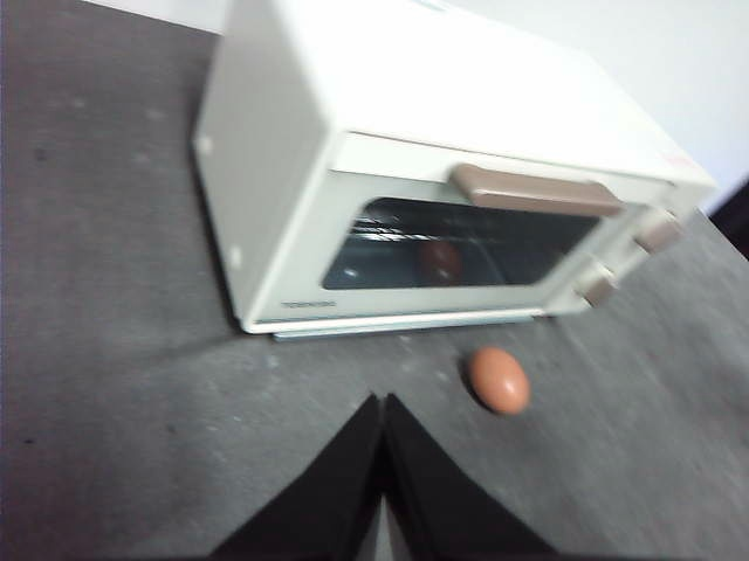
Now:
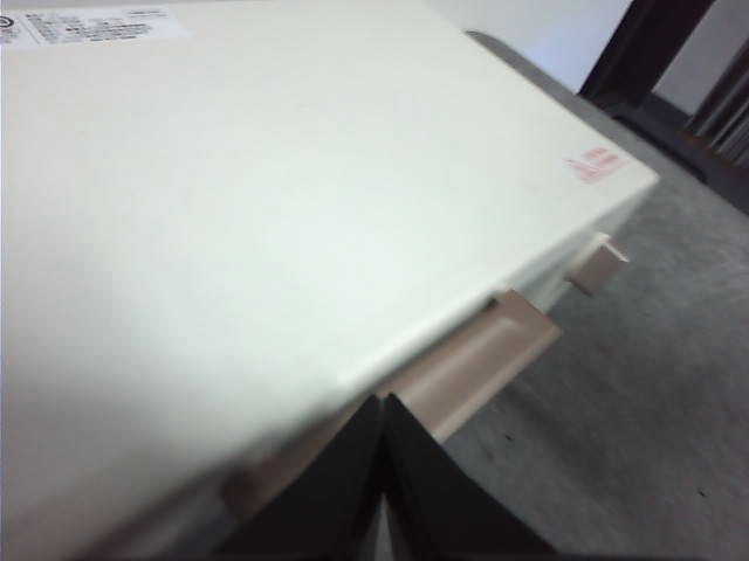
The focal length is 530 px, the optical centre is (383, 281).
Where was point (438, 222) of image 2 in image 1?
[572, 132]
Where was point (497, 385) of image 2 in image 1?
[583, 206]
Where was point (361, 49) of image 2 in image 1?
[545, 58]
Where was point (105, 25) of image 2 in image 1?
[418, 0]
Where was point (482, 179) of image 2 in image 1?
[602, 131]
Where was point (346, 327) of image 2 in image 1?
[519, 138]
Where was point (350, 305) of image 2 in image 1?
[522, 133]
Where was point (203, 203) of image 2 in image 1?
[462, 75]
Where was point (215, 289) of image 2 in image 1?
[466, 101]
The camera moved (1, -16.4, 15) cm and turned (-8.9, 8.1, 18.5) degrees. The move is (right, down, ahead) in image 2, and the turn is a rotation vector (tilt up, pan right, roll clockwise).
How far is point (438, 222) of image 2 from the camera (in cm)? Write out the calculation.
In image 1: (572, 132)
Lens distortion: small
Corrected for the turn = (572, 132) rotated by (8.9, -8.1, -18.5) degrees = (430, 3)
Shift in y = 3 − 222 = -219 px
Pixels from centre = 3 − 281 = -278 px
Depth = (focal length × move down − pixels from centre × move ahead) ÷ shift = (530 × (-16.4) − (-278) × 15) ÷ (-219) = (-8692 − (-4170)) ÷ (-219) = -4522 ÷ (-219) = 20.6 cm
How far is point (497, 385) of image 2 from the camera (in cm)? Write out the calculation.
In image 1: (583, 206)
Lens distortion: small
Corrected for the turn = (583, 206) rotated by (8.9, -8.1, -18.5) degrees = (462, 76)
Shift in y = 76 − 385 = -309 px
Pixels from centre = 76 − 281 = -205 px
Depth = (focal length × move down − pixels from centre × move ahead) ÷ shift = (530 × (-16.4) − (-205) × 15) ÷ (-309) = (-8692 − (-3075)) ÷ (-309) = -5617 ÷ (-309) = 18.2 cm
